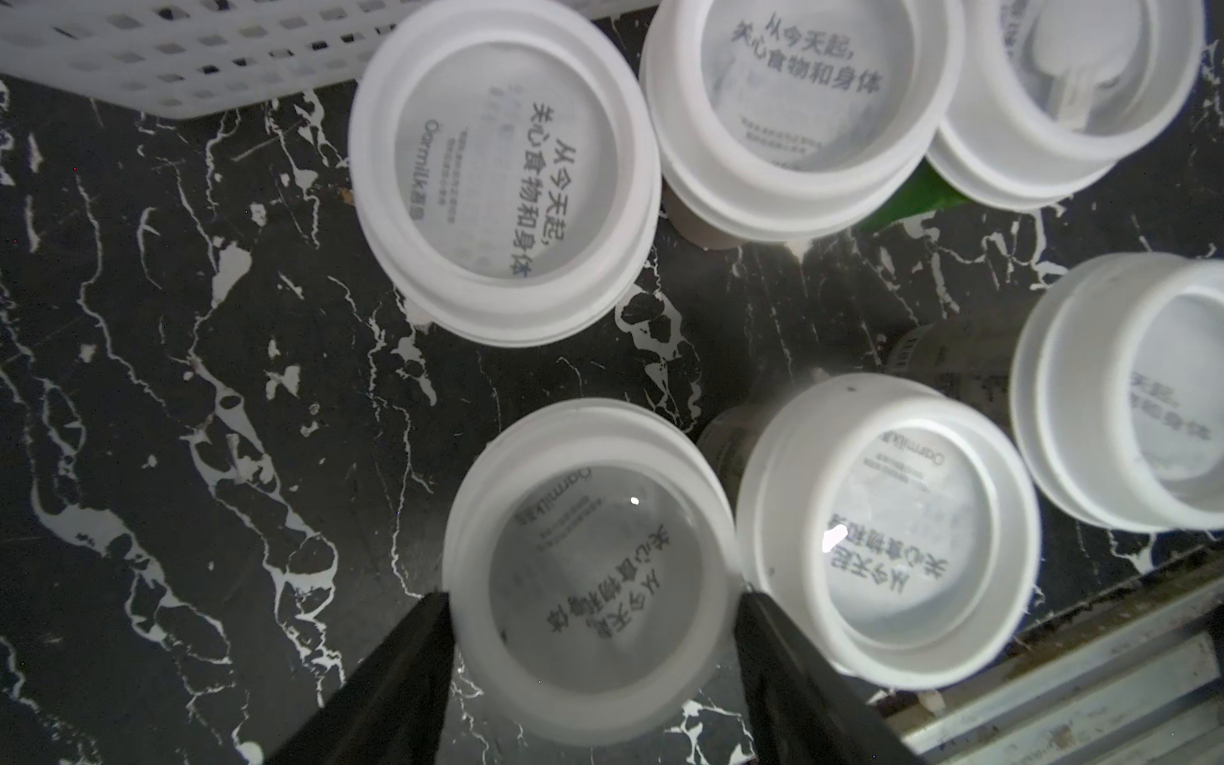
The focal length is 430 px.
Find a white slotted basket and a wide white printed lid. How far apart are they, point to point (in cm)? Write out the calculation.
White slotted basket: at (176, 59), depth ≈ 11.5 cm
Wide white printed lid: at (503, 155), depth ≈ 9.9 cm
Gap across the image ≈ 9.8 cm
Depth gap = 11.5 - 9.9 = 1.6 cm
Distance = √(gap across the image² + depth gap²) = √(9.8² + 1.6²) = 9.9 cm
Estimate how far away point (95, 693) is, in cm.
15.3
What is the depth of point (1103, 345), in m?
0.11
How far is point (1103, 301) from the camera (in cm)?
11.1
